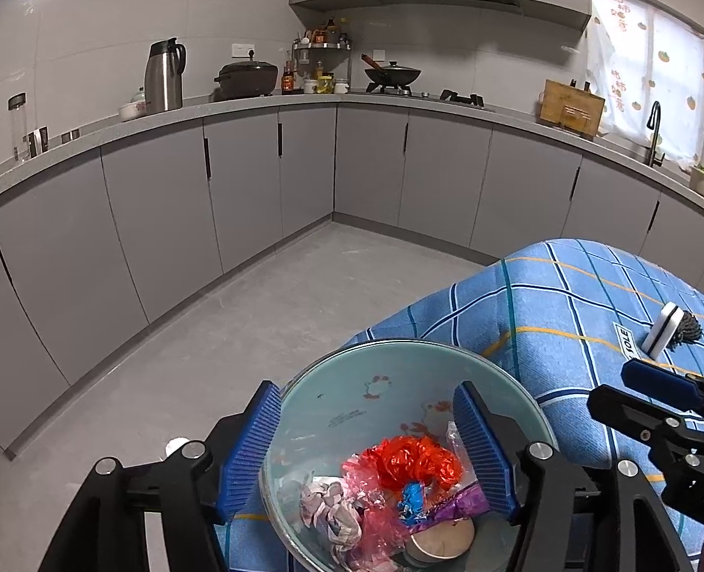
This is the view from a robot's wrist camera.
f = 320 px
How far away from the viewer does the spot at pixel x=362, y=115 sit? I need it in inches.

59.3

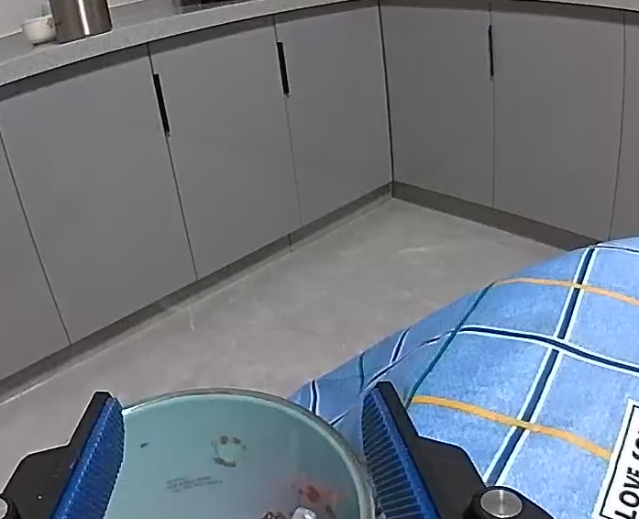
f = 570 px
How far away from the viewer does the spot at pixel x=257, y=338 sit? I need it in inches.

55.4

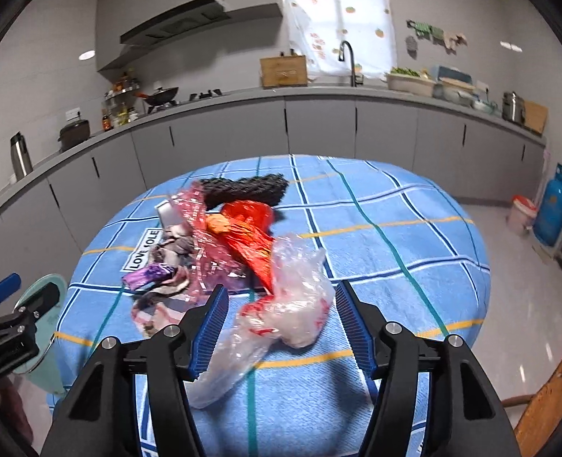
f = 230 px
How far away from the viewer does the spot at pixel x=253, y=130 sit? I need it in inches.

52.0

